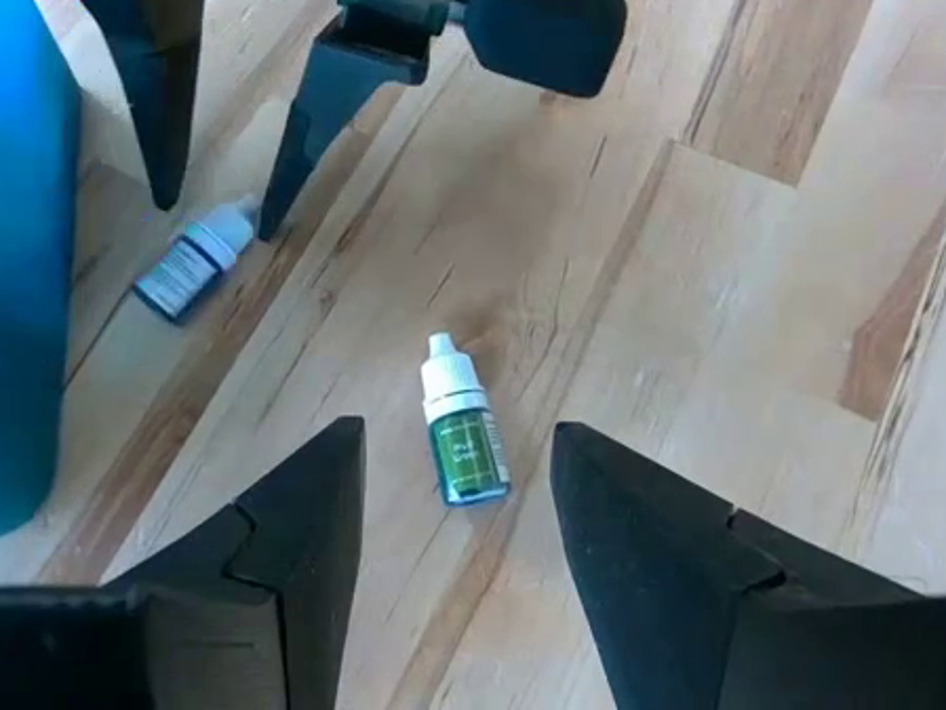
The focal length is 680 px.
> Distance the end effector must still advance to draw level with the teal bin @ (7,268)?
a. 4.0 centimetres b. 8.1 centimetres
b
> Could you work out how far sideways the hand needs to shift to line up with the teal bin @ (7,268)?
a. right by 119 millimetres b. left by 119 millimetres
b
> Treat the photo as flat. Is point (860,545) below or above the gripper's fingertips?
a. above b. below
b
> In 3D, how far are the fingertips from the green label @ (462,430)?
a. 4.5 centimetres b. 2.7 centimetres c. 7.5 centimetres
c
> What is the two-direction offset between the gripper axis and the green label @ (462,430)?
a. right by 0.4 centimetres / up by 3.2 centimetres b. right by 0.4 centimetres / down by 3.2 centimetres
b
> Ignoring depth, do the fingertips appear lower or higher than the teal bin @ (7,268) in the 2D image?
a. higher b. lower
b
